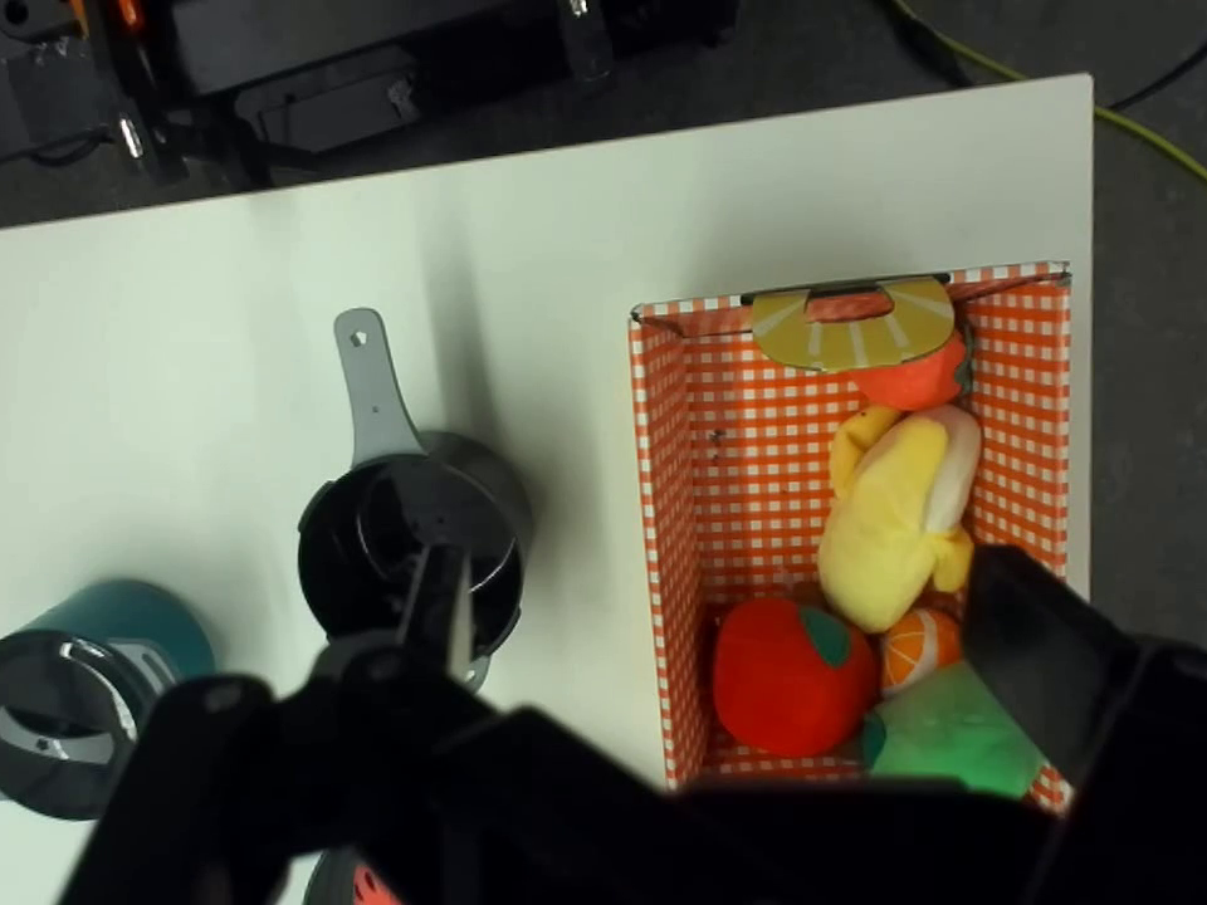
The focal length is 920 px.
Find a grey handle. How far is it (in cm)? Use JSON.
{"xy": [384, 429], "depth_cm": 45.2}
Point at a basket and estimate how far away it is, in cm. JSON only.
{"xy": [736, 412], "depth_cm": 49.5}
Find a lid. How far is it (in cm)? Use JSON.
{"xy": [59, 695], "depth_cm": 48.5}
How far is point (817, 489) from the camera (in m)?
0.50
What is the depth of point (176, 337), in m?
0.53
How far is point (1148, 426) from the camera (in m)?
1.20
